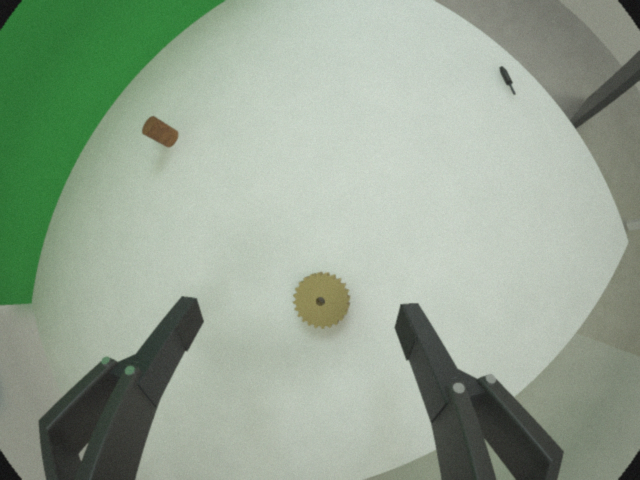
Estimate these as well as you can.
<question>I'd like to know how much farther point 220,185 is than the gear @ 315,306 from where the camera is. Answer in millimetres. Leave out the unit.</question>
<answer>43</answer>
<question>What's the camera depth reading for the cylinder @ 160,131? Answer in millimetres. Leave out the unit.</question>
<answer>226</answer>
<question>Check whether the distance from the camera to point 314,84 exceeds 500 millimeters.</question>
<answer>no</answer>
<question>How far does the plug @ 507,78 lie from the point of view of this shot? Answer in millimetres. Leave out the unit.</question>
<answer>172</answer>
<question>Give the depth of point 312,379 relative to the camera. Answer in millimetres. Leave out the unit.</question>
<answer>204</answer>
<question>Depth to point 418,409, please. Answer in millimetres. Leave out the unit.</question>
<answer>181</answer>
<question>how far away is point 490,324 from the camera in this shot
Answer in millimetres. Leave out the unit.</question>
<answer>175</answer>
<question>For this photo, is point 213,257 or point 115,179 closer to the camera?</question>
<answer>point 213,257</answer>
